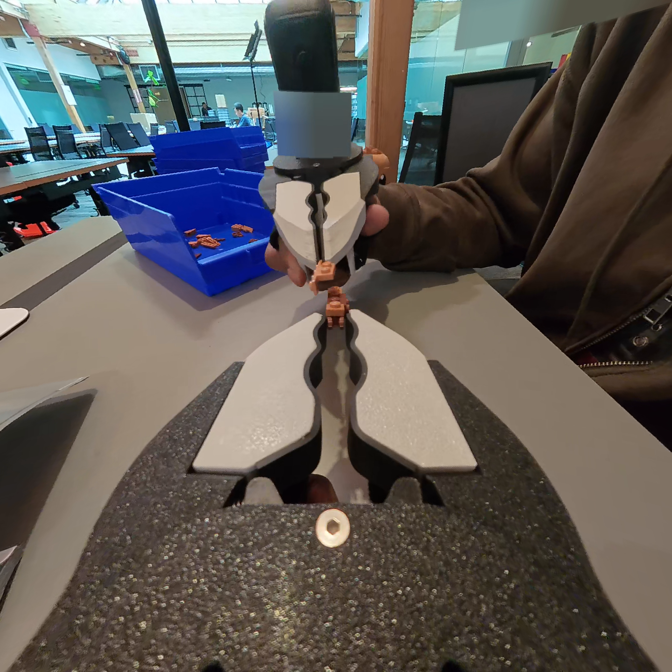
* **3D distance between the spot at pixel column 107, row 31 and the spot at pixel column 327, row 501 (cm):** 760.7
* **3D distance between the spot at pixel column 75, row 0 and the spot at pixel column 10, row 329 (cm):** 762.4
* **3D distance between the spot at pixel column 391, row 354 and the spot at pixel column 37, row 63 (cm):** 856.6
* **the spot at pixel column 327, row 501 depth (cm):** 16.5
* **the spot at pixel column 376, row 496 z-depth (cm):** 16.5
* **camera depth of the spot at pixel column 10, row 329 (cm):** 30.4
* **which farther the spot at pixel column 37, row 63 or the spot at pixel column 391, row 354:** spot at pixel column 37, row 63
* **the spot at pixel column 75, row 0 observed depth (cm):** 440.7
